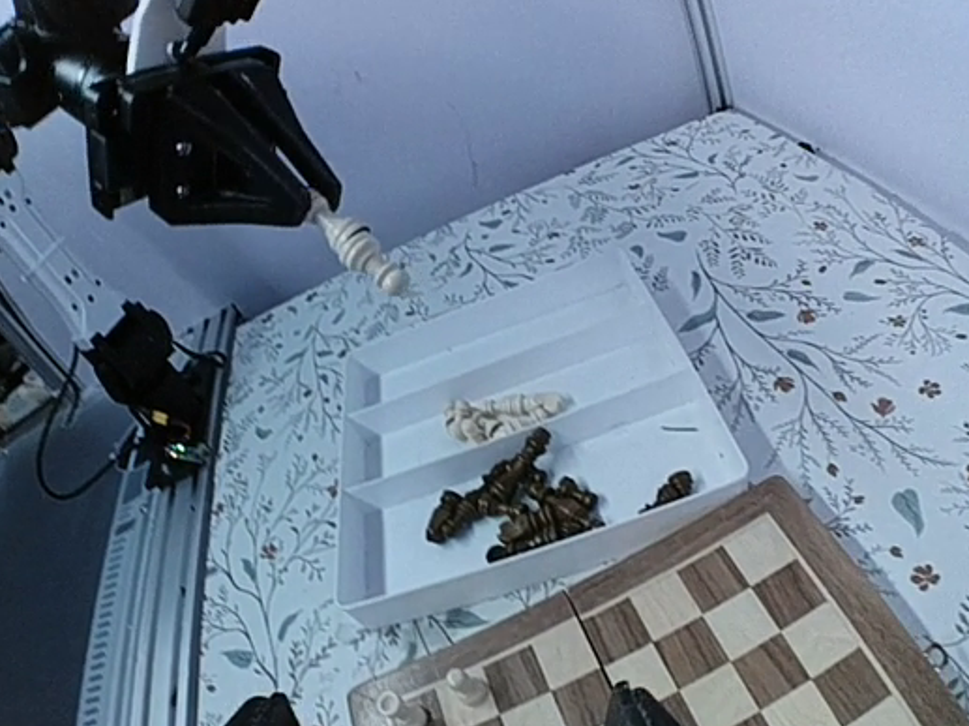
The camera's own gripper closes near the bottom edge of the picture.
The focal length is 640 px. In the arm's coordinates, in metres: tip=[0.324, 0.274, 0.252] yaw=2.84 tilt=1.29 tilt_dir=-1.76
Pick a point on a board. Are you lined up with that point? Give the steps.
Board: at (745, 618)
Spot straight below the gripper: below the image
Error right in the image ≈ 0.079 m
Error up in the image ≈ 0.102 m
Image right, in the arm's axes = (cos(yaw), sin(yaw)) = (cos(2.84), sin(2.84)) = (-0.955, 0.297)
Image up, in the arm's axes = (-sin(yaw), cos(yaw)) = (-0.297, -0.955)
Move = error right * image right + error up * image up = 0.079 * (-0.955, 0.297) + 0.102 * (-0.297, -0.955) = (-0.106, -0.074) m
Target = tip + move = (0.324, 0.274) + (-0.106, -0.074) = (0.218, 0.200) m
Distance to move = sqrt((-0.106)^2 + (-0.074)^2) = 0.129 m
Lined up (within 0.02 m)? 0.129 >= 0.02, so no
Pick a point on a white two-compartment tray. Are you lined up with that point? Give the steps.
White two-compartment tray: at (581, 334)
Spot straight below the gripper: below the image
Error right in the image ≈ 0.035 m
Error up in the image ≈ 0.355 m
Image right, in the arm's axes = (cos(yaw), sin(yaw)) = (cos(2.84), sin(2.84)) = (-0.955, 0.297)
Image up, in the arm's axes = (-sin(yaw), cos(yaw)) = (-0.297, -0.955)
Move = error right * image right + error up * image up = 0.035 * (-0.955, 0.297) + 0.355 * (-0.297, -0.955) = (-0.139, -0.329) m
Target = tip + move = (0.324, 0.274) + (-0.139, -0.329) = (0.185, -0.055) m
Distance to move = sqrt((-0.139)^2 + (-0.329)^2) = 0.357 m
Lined up (within 0.02 m)? 0.357 >= 0.02, so no
